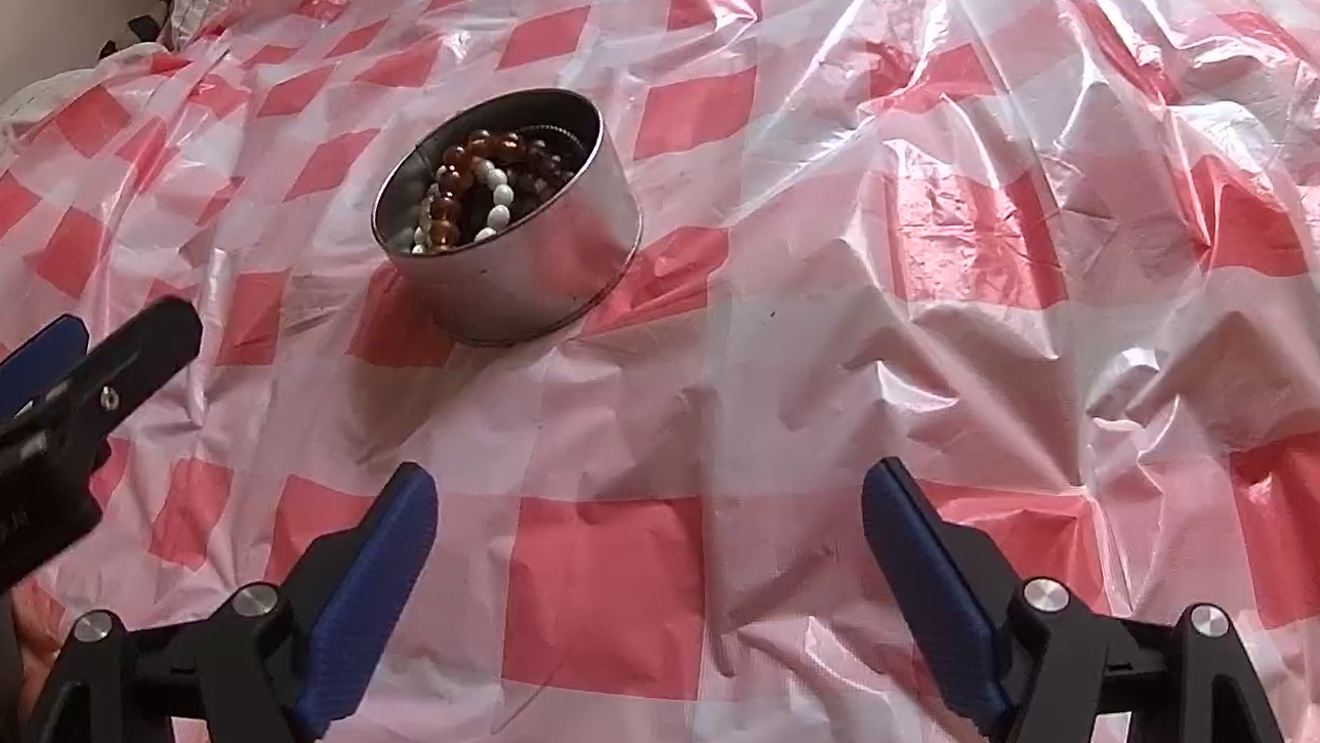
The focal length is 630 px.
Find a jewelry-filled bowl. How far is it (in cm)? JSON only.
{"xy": [506, 288], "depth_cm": 21.3}
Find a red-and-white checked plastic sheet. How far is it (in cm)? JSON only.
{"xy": [1047, 167], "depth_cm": 17.8}
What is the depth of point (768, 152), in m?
0.242
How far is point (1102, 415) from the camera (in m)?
0.143
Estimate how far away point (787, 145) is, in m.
0.242
